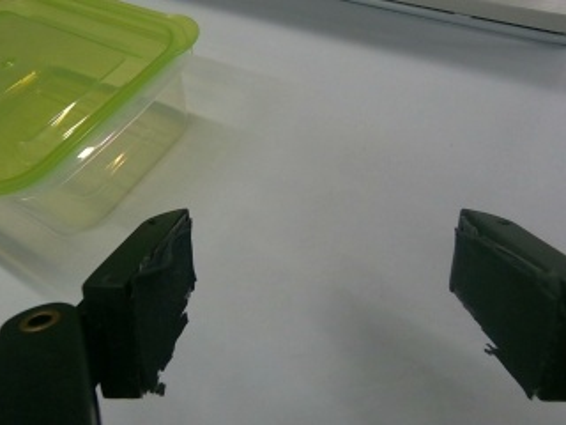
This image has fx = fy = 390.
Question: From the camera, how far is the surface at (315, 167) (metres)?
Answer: About 0.181 metres

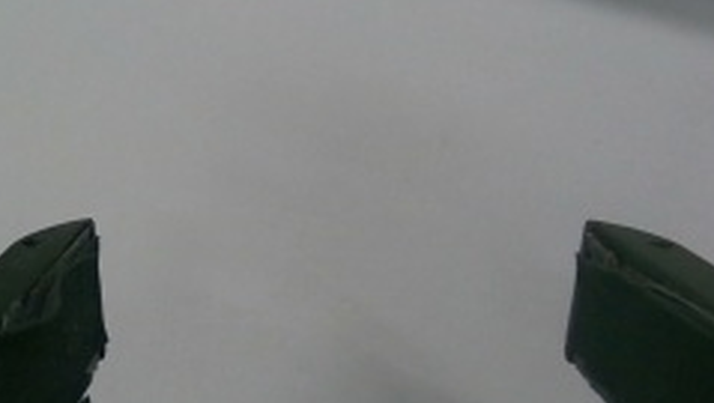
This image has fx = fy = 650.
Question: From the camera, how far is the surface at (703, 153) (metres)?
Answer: About 0.178 metres

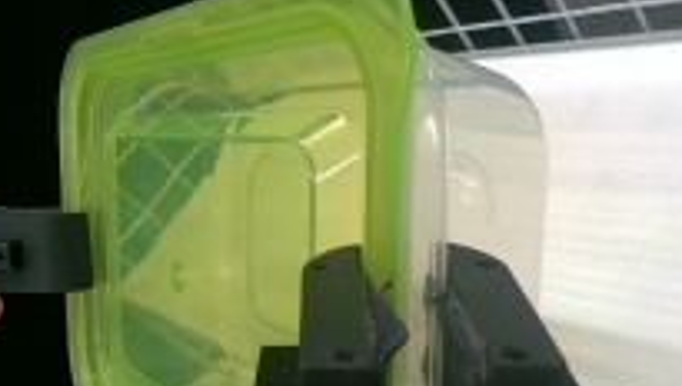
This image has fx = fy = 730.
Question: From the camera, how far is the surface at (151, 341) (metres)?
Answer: About 0.213 metres

